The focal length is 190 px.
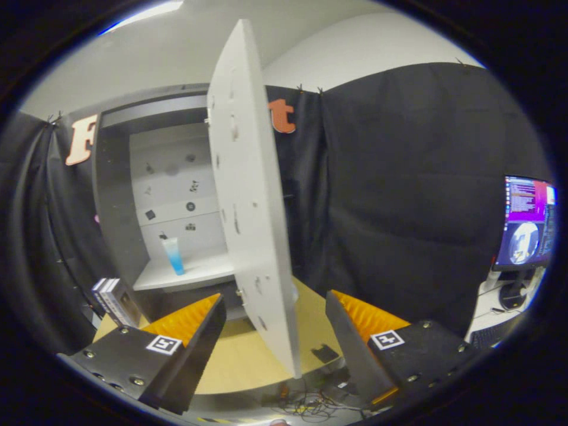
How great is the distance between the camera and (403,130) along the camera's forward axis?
0.595 m

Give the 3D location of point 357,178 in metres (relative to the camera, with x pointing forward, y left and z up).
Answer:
(0.847, -0.341, 0.187)

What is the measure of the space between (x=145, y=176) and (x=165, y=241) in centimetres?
36.3

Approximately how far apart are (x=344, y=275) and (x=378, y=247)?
0.319 meters

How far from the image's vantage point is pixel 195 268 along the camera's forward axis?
0.546m

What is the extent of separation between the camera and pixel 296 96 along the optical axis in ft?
2.792

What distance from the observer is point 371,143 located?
740mm

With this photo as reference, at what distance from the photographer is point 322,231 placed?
1026 mm

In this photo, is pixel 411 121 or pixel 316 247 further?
pixel 316 247

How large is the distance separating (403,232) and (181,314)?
824 mm

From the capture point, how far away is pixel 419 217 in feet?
2.053

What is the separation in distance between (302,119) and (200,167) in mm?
566

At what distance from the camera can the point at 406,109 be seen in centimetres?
54.3

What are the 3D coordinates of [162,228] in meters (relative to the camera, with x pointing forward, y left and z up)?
(0.667, 0.486, -0.068)

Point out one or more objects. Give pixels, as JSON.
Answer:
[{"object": "white cabinet door", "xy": [248, 195]}, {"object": "small box", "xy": [115, 301]}, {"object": "blue-and-clear tube", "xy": [172, 255]}]

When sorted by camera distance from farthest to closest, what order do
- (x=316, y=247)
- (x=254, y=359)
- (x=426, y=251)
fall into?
(x=316, y=247) > (x=426, y=251) > (x=254, y=359)

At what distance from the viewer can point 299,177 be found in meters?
0.915

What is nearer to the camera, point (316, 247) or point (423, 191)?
point (423, 191)
